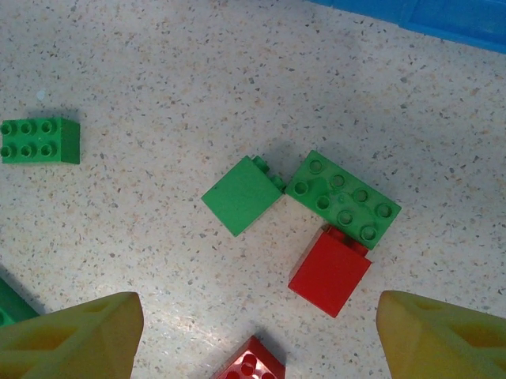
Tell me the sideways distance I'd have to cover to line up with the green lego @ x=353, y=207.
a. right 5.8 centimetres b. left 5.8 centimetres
a
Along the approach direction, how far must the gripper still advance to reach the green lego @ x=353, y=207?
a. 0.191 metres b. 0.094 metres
b
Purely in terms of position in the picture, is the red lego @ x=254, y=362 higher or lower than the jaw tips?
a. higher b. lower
b
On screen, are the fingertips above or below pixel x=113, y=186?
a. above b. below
b
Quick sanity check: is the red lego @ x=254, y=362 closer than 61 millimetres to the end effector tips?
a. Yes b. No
b
